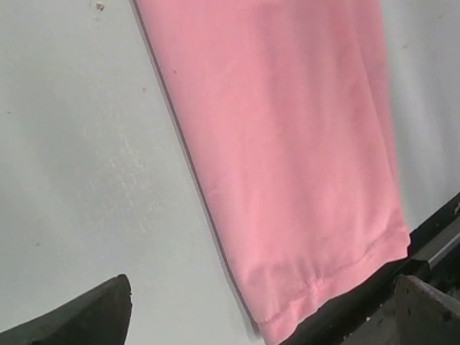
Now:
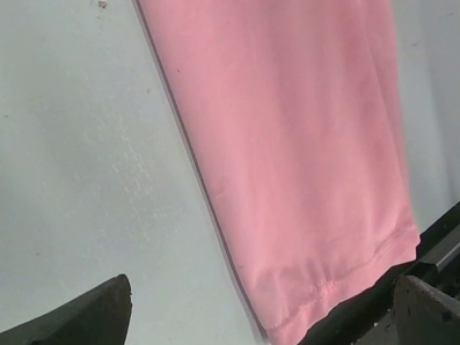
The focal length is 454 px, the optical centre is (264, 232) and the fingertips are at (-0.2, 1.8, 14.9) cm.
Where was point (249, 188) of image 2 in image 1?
[242, 185]
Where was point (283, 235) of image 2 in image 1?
[274, 233]
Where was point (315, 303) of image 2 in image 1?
[305, 299]
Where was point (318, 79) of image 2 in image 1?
[310, 83]
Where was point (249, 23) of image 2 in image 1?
[243, 29]
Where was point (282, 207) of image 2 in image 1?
[273, 206]
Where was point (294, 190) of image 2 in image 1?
[286, 190]
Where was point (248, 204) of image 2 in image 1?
[240, 201]
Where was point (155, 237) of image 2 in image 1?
[151, 230]
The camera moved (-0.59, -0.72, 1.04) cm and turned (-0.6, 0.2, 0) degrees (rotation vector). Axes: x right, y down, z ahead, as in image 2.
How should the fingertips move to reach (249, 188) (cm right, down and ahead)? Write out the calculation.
In image 1: (242, 185)
Lens distortion: small
Without the rotation = (242, 185) rotated by (0.6, -0.2, 0) degrees = (240, 180)
Shift in x = 240 - 249 = -9 px, too small to triangulate
Depth by eye ≈ 28.8 cm
Right of the camera = (x - centre x) * depth / focal length = (249 - 264) * 28.8 / 454 = -1.0 cm
Down from the camera = (y - centre y) * depth / focal length = (188 - 232) * 28.8 / 454 = -2.8 cm
Offset = (right, down, depth) - fingertips = (-1.0, -2.8, 28.8) - (-0.2, 1.8, 14.9) = (-0.8, -4.6, 13.9) cm
Between the fingers? no
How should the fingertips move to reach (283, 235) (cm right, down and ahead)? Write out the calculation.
In image 1: (274, 233)
Lens distortion: small, but there's too little parallax to triangulate reliably
Depth by eye ≈ 30.8 cm
Right of the camera = (x - centre x) * depth / focal length = (283 - 264) * 30.8 / 454 = 1.3 cm
Down from the camera = (y - centre y) * depth / focal length = (235 - 232) * 30.8 / 454 = 0.2 cm
Offset = (right, down, depth) - fingertips = (1.3, 0.2, 30.8) - (-0.2, 1.8, 14.9) = (1.5, -1.6, 15.9) cm
Between the fingers? no
